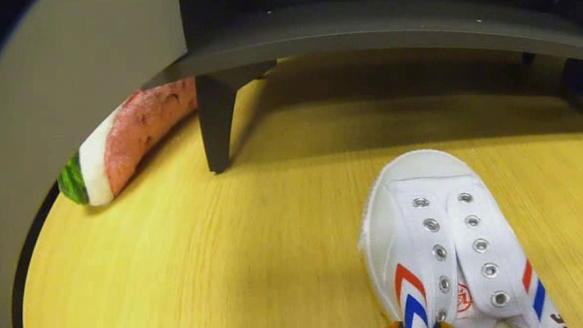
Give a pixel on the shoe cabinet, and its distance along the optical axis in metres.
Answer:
[402,26], 0.194 metres

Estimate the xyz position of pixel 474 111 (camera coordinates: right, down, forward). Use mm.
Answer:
(185, -69, 284)

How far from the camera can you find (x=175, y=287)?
0.20 meters

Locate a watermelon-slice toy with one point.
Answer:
[125, 143]

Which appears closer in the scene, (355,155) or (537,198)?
(537,198)

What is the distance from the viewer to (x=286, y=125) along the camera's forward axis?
0.33 metres

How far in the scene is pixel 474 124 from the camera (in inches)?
10.45

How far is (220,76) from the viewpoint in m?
0.24

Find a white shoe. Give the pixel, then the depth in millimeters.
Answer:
(469, 245), 135 millimeters

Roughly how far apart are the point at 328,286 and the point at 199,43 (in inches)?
8.92

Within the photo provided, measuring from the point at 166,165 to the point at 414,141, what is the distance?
0.26 meters

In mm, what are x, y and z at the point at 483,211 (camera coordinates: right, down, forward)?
(103, 29, 146)

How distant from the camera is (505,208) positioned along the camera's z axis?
18.1 cm

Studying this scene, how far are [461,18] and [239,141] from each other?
24.7 cm

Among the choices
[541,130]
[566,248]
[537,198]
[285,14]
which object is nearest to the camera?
[566,248]

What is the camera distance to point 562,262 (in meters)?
0.13

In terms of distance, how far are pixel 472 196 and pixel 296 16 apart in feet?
0.81

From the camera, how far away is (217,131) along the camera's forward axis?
26.8 cm

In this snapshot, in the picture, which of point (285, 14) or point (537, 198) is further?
point (285, 14)

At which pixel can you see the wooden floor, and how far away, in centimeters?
[237,283], 19.4 centimeters

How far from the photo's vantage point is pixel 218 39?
245 millimetres
